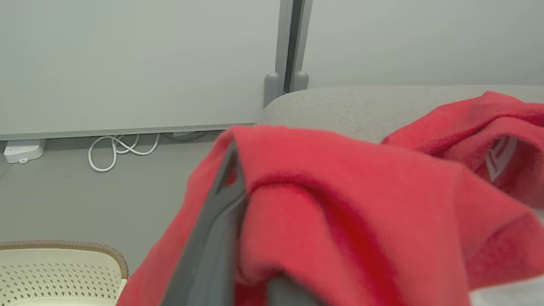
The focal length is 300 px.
Depth reading at the spot at pixel (x=19, y=71)? (Unit: meters)
Answer:
0.660 metres
Which one is closer to the lens, the spot at pixel (x=62, y=7) or the spot at pixel (x=347, y=90), in this image?
Answer:
The spot at pixel (x=347, y=90)
In this image, which is closer: the spot at pixel (x=337, y=121) or the spot at pixel (x=347, y=40)?
Answer:
The spot at pixel (x=337, y=121)
Depth to the spot at pixel (x=512, y=138), please. (Unit: meters)
Answer:
0.238 metres
Depth to the spot at pixel (x=191, y=53), please. (Unit: meters)
Answer:
0.708 metres
How far is the spot at pixel (x=512, y=138) away from the spot at pixel (x=337, y=121)? (Unit: meters)
Answer:
0.205 metres
Estimate the distance that separates the spot at pixel (x=19, y=71) and the spot at pixel (x=347, y=90). (Unit: meters)
Answer:
0.756 metres
